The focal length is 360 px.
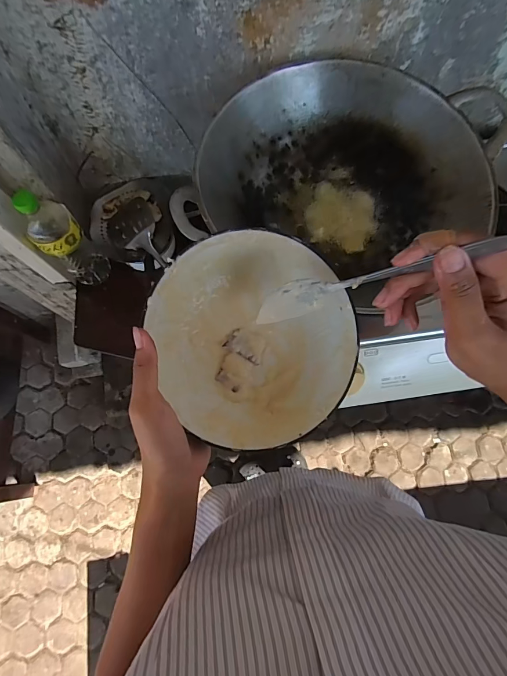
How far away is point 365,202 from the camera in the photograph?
531 millimetres

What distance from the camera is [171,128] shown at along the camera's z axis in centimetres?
60.7

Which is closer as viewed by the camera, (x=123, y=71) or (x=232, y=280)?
(x=232, y=280)

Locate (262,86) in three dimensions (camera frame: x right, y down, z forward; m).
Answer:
(0.012, -0.348, 0.492)

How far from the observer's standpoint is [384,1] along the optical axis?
45.7cm

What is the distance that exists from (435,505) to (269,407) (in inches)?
51.02

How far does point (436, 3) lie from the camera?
0.466 metres

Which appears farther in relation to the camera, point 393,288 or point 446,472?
point 446,472

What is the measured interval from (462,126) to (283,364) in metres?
0.418

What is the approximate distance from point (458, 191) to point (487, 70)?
257 millimetres

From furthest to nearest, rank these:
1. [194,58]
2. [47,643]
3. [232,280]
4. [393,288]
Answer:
[47,643]
[194,58]
[232,280]
[393,288]

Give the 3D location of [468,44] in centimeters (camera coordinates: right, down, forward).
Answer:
(31.6, -43.1, 52.2)

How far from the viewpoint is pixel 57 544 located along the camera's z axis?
1.241 m

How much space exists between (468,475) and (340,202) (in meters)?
1.261

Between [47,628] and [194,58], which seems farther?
[47,628]

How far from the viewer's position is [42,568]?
1.216 metres

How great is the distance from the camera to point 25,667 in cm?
114.7

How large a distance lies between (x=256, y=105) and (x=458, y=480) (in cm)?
141.1

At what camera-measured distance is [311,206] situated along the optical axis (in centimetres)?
53.7

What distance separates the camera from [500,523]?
121.9 cm

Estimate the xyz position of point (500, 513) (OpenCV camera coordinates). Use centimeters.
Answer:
(91.4, 65.0, 131.1)

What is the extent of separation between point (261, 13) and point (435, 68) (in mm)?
286

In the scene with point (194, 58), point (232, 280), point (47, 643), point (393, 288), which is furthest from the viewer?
point (47, 643)
